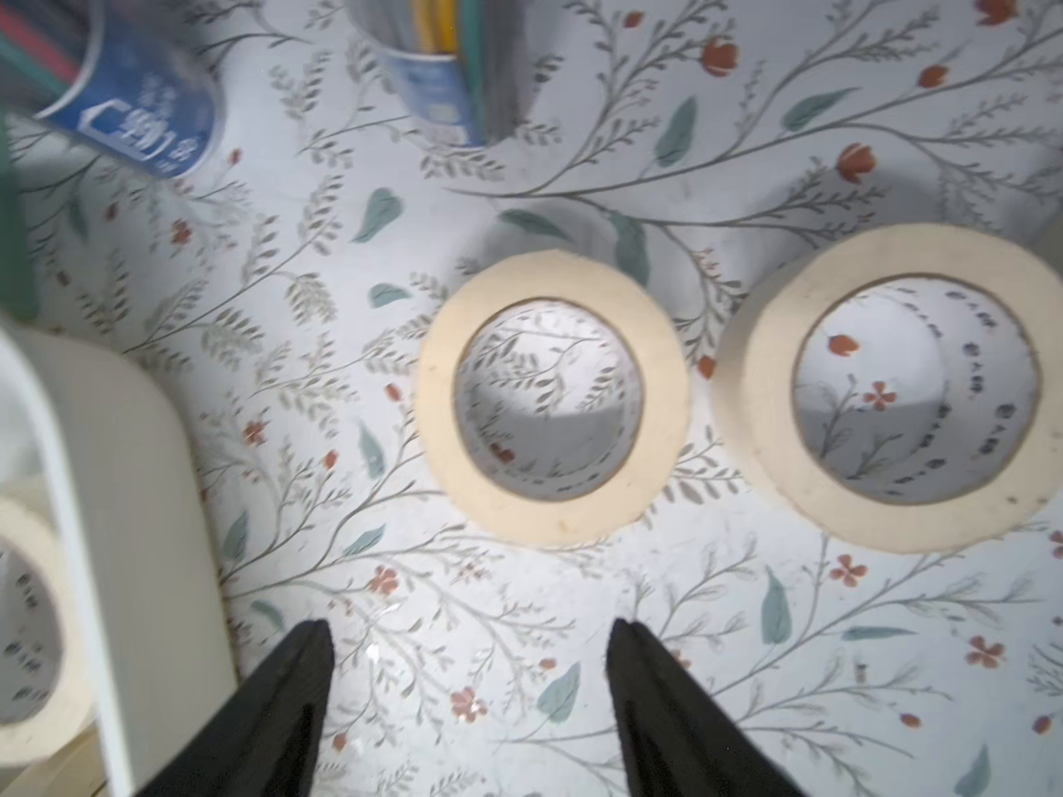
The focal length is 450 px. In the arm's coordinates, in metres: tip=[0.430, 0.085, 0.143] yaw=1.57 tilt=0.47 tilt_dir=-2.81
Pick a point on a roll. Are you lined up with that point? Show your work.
Roll: at (921, 330)
Spot straight below the gripper: (515, 509)
Error right in the picture ≈ 0.177 m
Error up in the picture ≈ 0.074 m
Picture right, in the arm's axes = (cos(yaw), sin(yaw)) = (cos(1.57), sin(1.57)) = (0.001, 1.000)
Picture up, in the arm's axes = (-sin(yaw), cos(yaw)) = (-1.000, 0.001)
Move = error right × picture right + error up × picture up = 0.177 × (0.001, 1.000) + 0.074 × (-1.000, 0.001) = (-0.074, 0.177) m
New position = tip + move = (0.430, 0.085) + (-0.074, 0.177) = (0.356, 0.262) m
Distance to move = √((-0.074)² + 0.177²) = 0.192 m
Lined up (within 0.02 m)? 0.192 ≥ 0.02, so no
